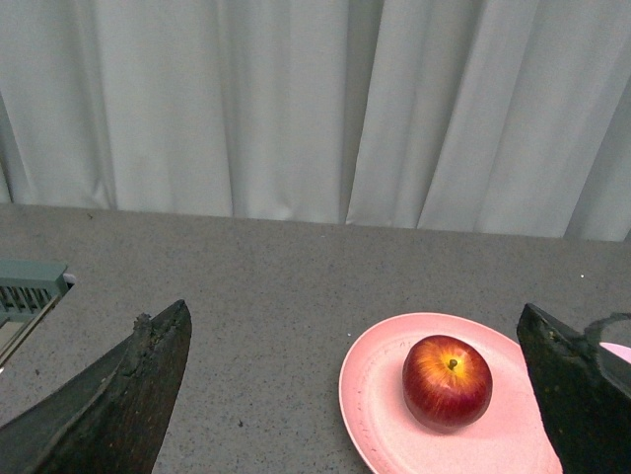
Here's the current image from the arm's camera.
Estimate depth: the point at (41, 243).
roughly 23.8 inches
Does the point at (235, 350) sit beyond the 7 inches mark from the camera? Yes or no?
yes
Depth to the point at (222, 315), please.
roughly 19.3 inches
